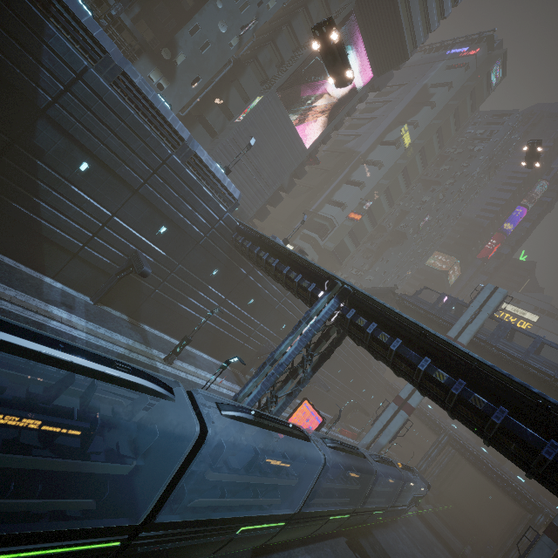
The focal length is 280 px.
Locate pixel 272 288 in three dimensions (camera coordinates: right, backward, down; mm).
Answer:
(-705, -30094, 987)

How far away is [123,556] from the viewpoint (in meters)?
7.57

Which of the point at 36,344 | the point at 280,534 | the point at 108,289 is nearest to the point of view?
the point at 36,344

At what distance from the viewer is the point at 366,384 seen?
5325 cm

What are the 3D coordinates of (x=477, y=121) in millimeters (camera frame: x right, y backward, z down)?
(55364, -77875, -43926)

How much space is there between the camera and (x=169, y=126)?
19516 mm

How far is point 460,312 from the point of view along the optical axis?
38344 millimetres

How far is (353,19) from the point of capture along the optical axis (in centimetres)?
5091

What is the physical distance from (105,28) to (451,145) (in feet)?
278

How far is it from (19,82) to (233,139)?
67.3 feet

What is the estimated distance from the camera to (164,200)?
20.7 metres

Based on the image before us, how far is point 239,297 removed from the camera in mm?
28453

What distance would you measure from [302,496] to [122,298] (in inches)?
728

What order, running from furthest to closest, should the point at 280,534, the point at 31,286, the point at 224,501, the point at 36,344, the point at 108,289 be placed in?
the point at 108,289 → the point at 31,286 → the point at 280,534 → the point at 224,501 → the point at 36,344

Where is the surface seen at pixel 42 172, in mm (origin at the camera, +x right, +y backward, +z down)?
(-13973, -16469, -6304)

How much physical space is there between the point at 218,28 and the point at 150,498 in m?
38.1

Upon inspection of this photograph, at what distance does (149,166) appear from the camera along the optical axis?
1934 centimetres

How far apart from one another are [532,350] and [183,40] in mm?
47041

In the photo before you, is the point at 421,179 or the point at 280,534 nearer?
the point at 280,534

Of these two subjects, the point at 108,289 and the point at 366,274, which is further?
the point at 366,274

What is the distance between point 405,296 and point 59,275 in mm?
38606

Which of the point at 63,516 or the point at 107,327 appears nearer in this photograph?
the point at 63,516

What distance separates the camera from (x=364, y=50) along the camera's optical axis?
52906 mm
